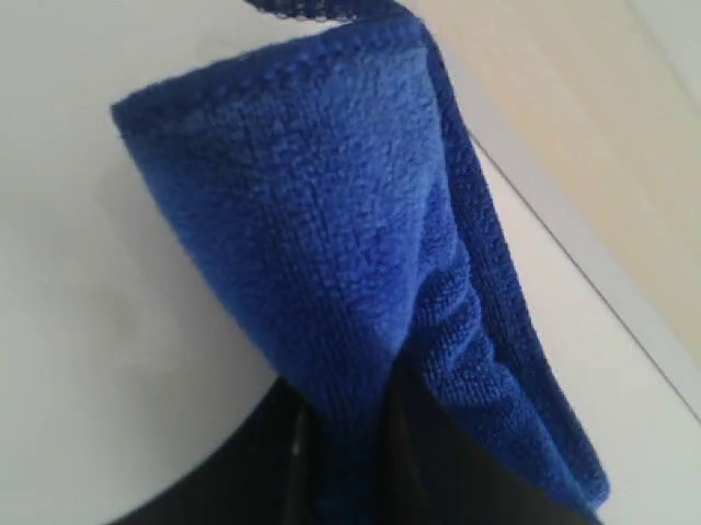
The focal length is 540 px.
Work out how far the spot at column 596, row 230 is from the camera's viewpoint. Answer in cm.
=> About 20.5 cm.
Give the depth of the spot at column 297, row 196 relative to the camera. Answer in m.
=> It's about 0.078 m away.
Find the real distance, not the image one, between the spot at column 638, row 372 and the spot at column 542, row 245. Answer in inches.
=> I'd say 2.4 in.
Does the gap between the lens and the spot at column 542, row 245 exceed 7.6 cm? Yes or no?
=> Yes.
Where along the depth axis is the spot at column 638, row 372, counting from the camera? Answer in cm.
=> Somewhere near 19.9 cm.
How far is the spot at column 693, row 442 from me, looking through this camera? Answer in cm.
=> Estimated at 20.5 cm.
